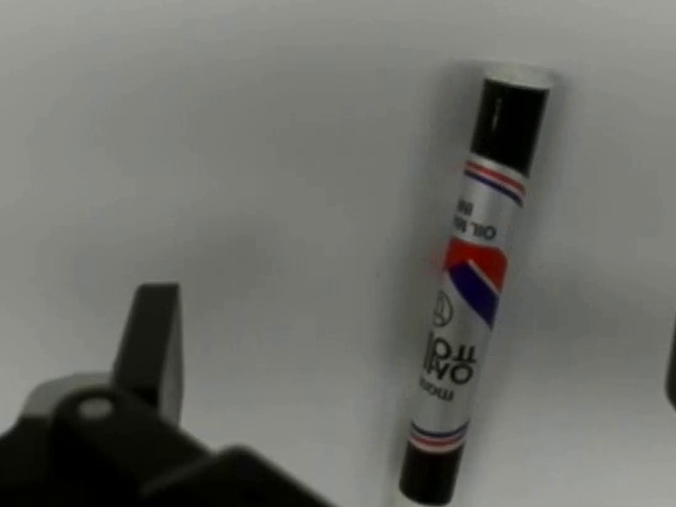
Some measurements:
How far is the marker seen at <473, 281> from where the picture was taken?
It's 0.237 m away.
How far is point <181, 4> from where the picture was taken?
It's 0.227 m away.
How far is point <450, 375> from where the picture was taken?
It's 0.245 m away.
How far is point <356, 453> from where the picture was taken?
It's 0.266 m away.
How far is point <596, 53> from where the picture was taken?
It's 0.235 m away.
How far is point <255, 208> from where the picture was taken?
It's 0.243 m away.
